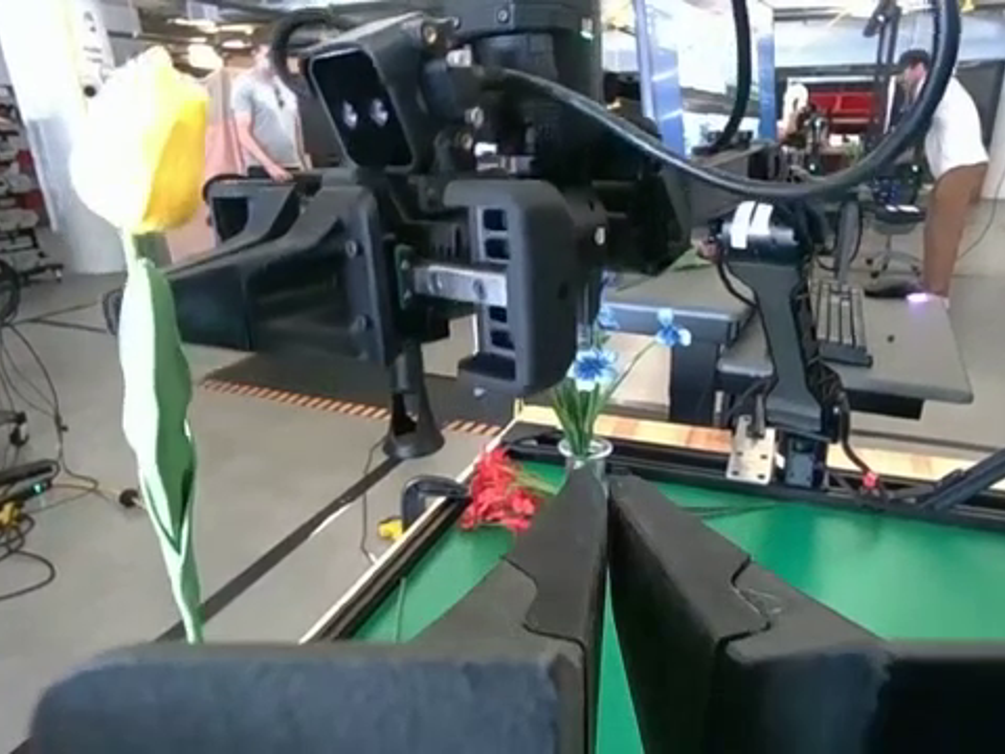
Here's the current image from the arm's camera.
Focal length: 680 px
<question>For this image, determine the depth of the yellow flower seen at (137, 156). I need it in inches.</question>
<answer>6.9 inches</answer>
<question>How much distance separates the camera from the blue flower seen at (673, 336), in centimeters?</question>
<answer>56.8 centimeters</answer>
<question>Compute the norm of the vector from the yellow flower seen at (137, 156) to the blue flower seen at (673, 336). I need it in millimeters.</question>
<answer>448 millimeters</answer>
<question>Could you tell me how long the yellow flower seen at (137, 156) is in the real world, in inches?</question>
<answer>1.9 inches</answer>
